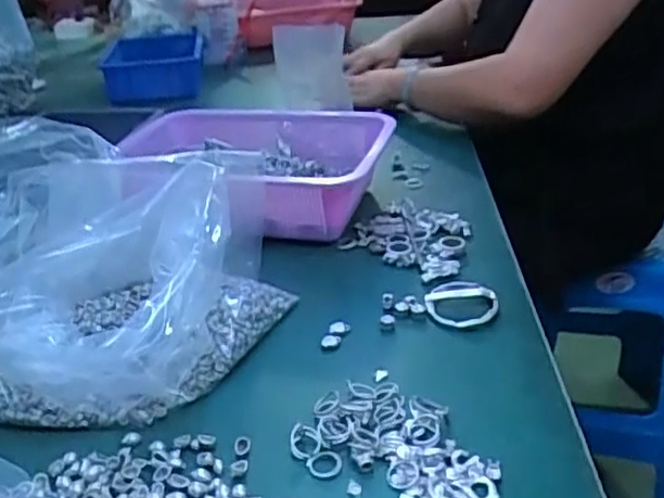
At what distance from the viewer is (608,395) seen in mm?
1523

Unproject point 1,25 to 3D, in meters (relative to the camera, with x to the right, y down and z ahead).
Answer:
(-0.539, -0.365, 1.108)

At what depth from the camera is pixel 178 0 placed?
1466mm

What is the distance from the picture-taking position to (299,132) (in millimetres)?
834

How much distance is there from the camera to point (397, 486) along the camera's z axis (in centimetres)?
42.6

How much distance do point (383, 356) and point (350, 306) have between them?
0.075 metres

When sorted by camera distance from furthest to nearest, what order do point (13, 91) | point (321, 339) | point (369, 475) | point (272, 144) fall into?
1. point (13, 91)
2. point (272, 144)
3. point (321, 339)
4. point (369, 475)

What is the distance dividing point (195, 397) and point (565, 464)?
0.839ft

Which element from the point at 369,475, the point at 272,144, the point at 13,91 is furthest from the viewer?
the point at 13,91

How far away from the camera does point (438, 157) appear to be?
0.860 meters

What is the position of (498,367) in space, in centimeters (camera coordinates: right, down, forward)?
(12.2, 8.7, 51.9)

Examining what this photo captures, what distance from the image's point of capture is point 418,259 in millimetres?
654

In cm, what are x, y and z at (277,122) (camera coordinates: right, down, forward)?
(-6.4, -14.7, 80.6)

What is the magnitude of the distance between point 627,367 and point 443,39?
2.774 ft

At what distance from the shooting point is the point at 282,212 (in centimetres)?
67.3

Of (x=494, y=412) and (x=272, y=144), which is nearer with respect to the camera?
(x=494, y=412)

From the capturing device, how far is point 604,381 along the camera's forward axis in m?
1.496

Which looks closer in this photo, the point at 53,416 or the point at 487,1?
the point at 53,416

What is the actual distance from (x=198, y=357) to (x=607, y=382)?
1215 millimetres

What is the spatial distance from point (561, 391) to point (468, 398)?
6.9 cm

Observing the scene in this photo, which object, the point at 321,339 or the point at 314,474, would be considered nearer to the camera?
the point at 314,474

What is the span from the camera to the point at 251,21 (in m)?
1.330

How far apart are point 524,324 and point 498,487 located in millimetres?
175
